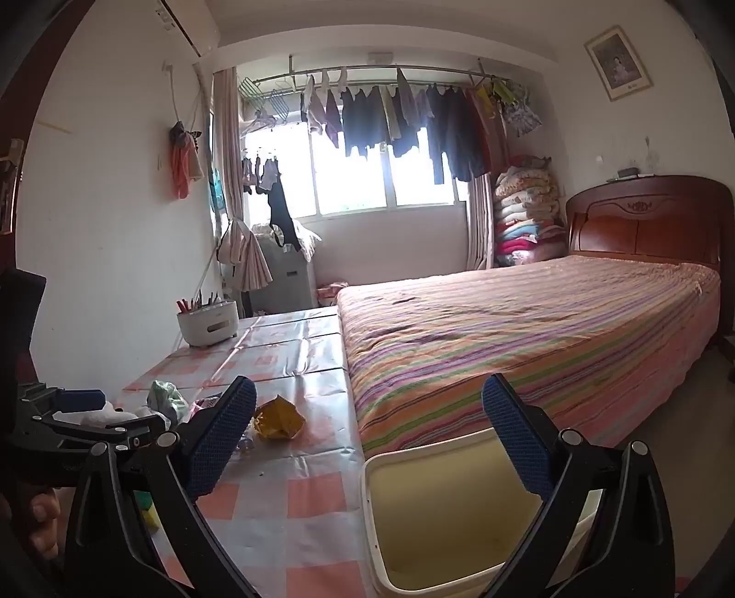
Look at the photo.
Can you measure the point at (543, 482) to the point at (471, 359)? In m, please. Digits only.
0.434
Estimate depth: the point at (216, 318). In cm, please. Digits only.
79.5
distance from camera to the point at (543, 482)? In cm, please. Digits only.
5.7
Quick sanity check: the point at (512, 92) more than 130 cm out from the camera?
yes
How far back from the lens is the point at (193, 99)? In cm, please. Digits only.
117.8
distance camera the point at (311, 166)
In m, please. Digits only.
2.683
